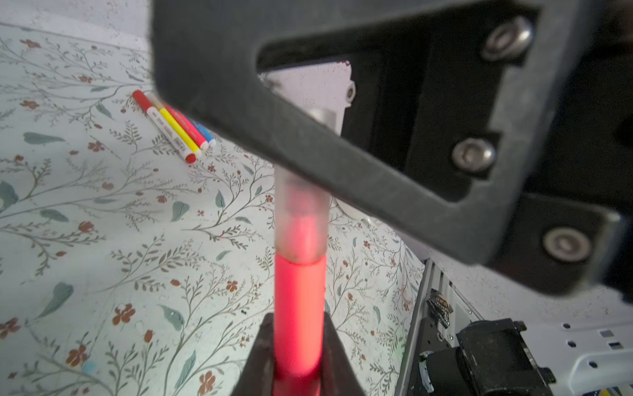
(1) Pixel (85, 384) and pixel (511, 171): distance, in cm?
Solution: approx. 27.9 centimeters
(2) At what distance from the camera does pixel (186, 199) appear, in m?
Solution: approx. 0.297 meters
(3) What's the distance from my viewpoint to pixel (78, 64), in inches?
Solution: approx. 12.4 inches
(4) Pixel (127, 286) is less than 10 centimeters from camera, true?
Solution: no
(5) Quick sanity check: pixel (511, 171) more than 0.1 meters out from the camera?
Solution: no
